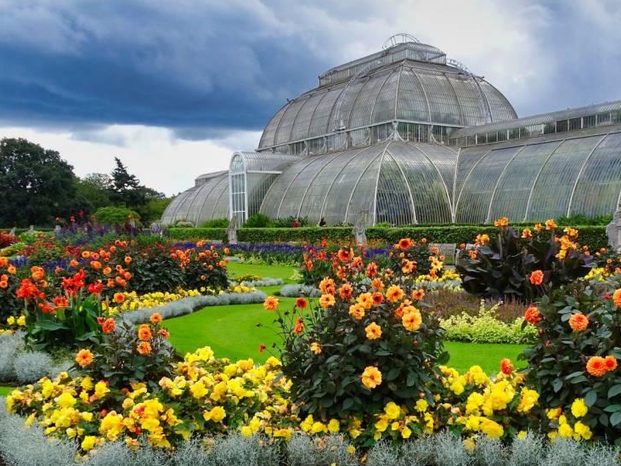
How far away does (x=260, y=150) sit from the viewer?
2127 inches

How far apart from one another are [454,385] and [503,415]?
65 centimetres

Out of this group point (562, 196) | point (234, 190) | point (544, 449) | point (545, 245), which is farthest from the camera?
point (234, 190)

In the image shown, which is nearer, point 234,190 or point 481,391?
point 481,391

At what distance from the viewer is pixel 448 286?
1385 centimetres

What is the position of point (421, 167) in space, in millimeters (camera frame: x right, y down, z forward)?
(6348, -3714, 36235)

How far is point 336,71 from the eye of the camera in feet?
182

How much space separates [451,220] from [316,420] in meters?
31.5

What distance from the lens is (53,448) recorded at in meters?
4.92

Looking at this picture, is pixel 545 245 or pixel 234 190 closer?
pixel 545 245

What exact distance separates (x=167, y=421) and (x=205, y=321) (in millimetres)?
7089

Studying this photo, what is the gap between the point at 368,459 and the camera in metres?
4.64

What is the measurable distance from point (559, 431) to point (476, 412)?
2.38 ft

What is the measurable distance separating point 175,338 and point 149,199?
7301 centimetres

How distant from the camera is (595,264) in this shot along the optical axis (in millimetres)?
11230

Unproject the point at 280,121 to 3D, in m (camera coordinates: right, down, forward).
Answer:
(-2.42, -9.42, 55.06)

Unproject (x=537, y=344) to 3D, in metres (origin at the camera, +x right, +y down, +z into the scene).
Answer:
(1.87, 0.92, 5.13)

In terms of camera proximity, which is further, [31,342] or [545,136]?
[545,136]

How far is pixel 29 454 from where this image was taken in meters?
4.91

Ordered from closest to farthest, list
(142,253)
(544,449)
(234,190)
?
(544,449)
(142,253)
(234,190)

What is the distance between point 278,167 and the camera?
46.1m

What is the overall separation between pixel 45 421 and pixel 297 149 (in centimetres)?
4623

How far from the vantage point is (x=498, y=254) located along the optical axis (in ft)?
40.0
